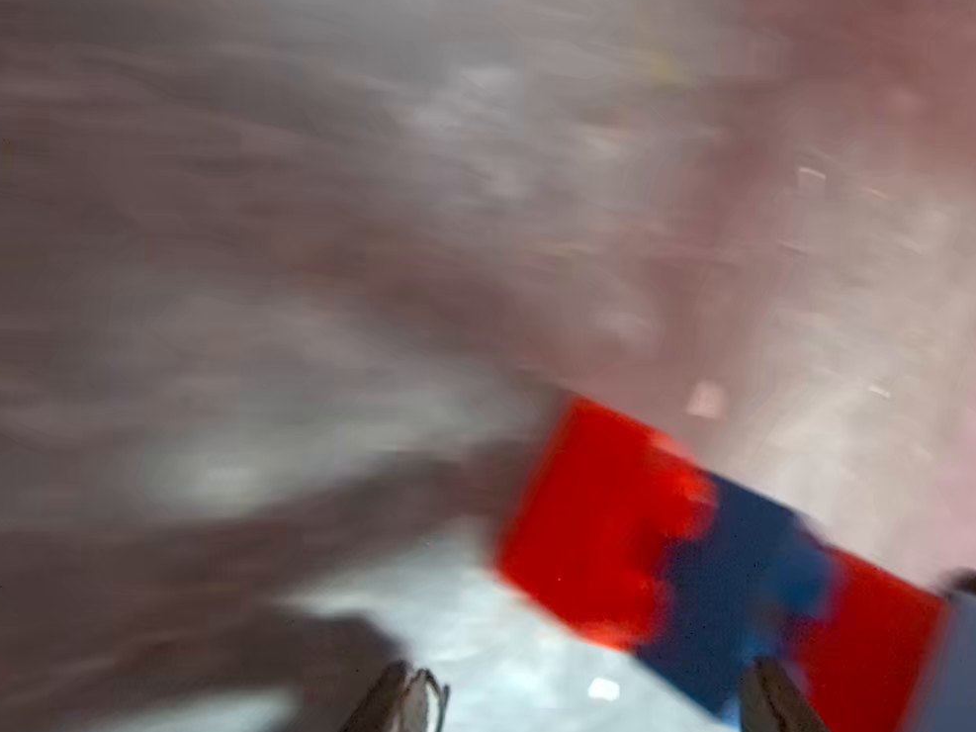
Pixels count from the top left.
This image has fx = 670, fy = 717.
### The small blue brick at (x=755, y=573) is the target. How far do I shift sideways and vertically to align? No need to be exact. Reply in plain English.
To line the gripper up with the small blue brick at (x=755, y=573), it should move 27 millimeters to the right and 10 millimeters up.

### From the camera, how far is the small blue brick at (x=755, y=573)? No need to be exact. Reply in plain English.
The scene depth at the small blue brick at (x=755, y=573) is 102 millimeters.

